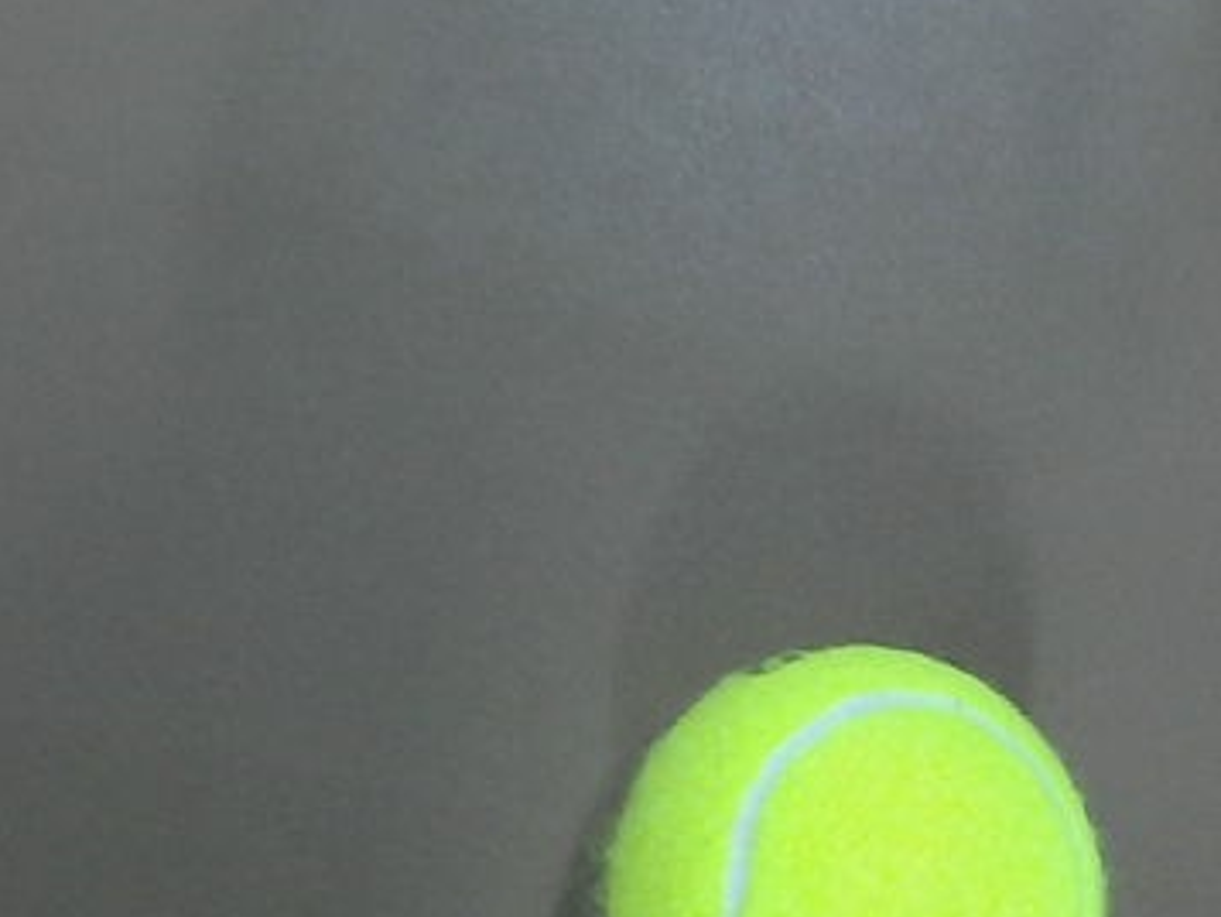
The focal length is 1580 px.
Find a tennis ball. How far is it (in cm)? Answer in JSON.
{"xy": [853, 860], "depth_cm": 20.4}
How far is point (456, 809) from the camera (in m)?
0.255
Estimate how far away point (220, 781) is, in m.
0.251
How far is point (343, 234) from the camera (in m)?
0.266
